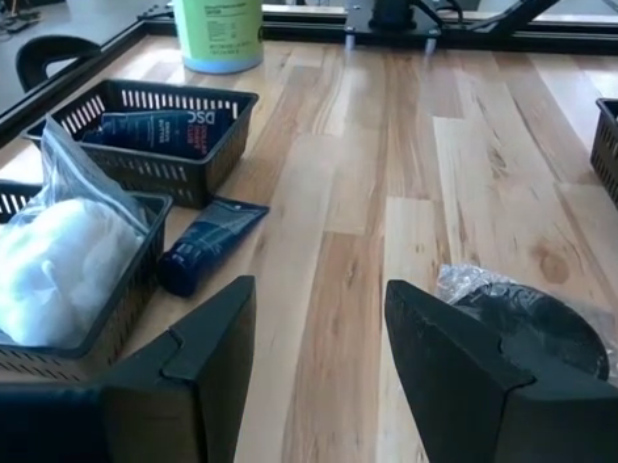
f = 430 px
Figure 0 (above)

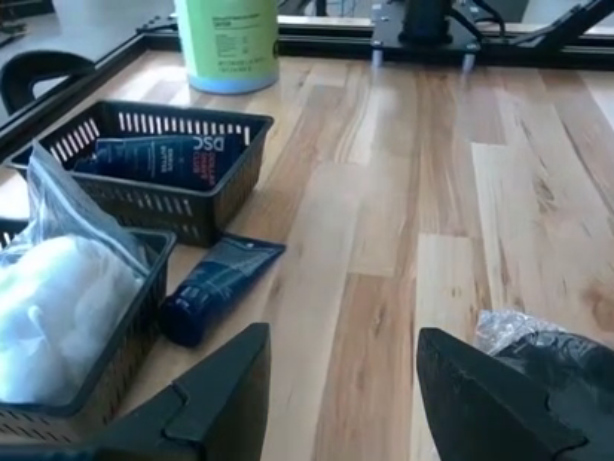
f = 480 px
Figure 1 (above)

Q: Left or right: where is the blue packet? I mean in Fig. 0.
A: left
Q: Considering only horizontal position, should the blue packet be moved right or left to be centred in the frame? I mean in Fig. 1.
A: right
